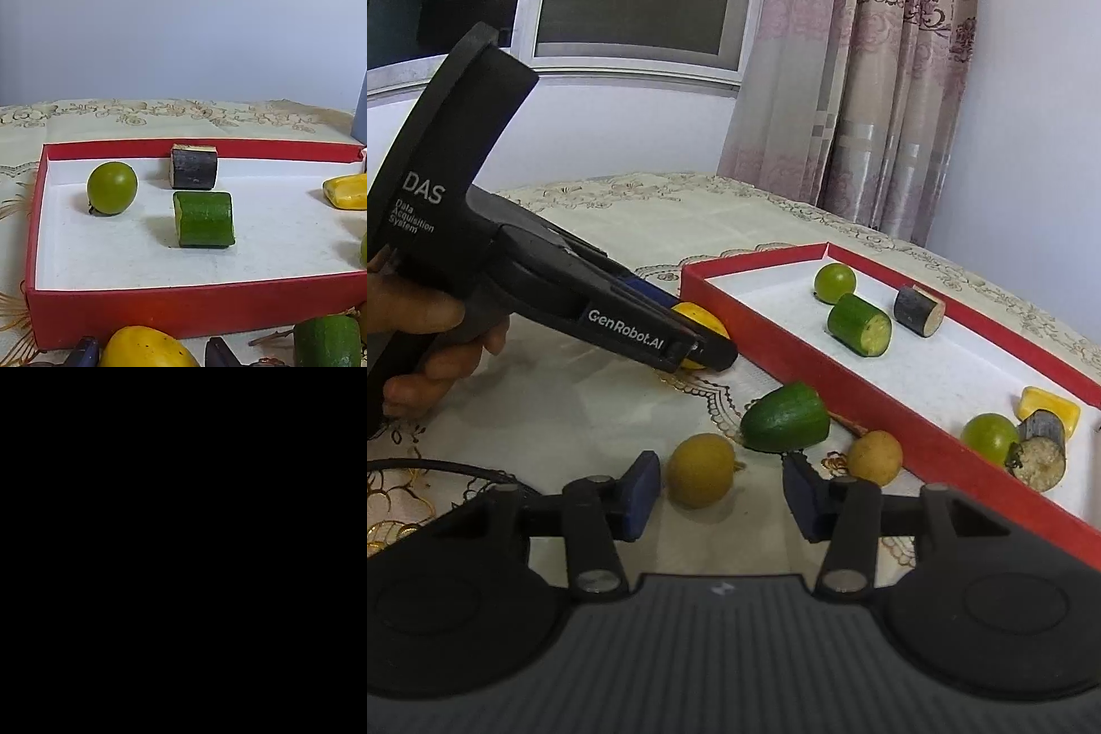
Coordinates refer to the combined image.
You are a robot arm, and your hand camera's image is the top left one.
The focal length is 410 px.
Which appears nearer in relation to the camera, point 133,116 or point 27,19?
point 133,116

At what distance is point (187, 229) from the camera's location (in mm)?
235

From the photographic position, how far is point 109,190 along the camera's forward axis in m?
0.264

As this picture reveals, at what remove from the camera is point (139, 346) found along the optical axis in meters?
0.133

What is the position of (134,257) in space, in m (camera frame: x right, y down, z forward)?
(-0.029, 0.043, 0.234)

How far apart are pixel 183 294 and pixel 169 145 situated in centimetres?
19.1

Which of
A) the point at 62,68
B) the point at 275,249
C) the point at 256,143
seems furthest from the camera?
the point at 62,68

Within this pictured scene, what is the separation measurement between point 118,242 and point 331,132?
41.6 cm

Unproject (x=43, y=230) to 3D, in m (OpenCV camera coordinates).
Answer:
(-0.088, 0.028, 0.245)

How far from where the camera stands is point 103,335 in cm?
16.4

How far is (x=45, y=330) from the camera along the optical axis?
0.157m

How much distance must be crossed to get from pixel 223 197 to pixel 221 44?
3.077 ft

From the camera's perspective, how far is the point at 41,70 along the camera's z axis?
116.9 cm

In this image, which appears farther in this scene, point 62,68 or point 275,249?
point 62,68

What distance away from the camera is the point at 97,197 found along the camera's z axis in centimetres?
26.4

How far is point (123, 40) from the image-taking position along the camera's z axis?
1116 millimetres

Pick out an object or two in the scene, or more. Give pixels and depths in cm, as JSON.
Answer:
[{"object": "red tray", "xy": [254, 303], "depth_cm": 17.4}]

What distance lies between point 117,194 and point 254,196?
118mm
